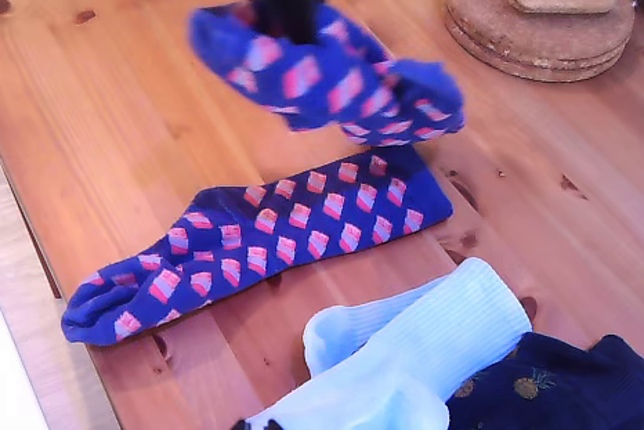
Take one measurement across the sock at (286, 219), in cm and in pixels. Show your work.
Actual span ≈ 29.4 cm
Endpoints: (69, 300), (426, 168)
Span in the image = sqrt((426 - 69)^2 + (300 - 168)^2) = 381 px
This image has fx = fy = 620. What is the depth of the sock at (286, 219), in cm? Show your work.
Distance = focal length * actual span / span in the image = 620 * 29.4 / 381 = 47.8 cm
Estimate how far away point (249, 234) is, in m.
0.455
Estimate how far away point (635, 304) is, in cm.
46.6
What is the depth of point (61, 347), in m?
1.272
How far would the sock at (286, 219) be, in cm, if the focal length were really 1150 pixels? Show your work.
Distance = focal length * actual span / span in the image = 1150 * 29.4 / 381 = 88.7 cm
